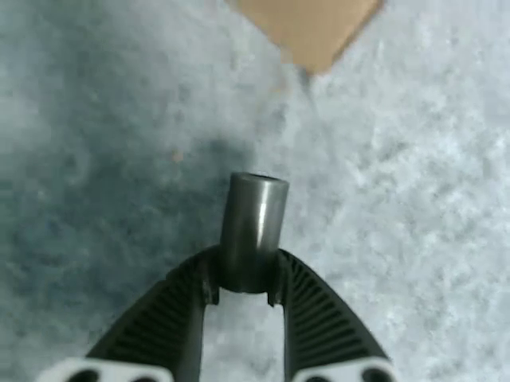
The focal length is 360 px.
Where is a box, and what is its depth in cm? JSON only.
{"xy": [307, 33], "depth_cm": 13.4}
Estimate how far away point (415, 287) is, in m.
0.156
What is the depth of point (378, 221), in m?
0.157
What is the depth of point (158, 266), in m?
0.129
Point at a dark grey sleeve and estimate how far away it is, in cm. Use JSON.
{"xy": [253, 231], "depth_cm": 11.1}
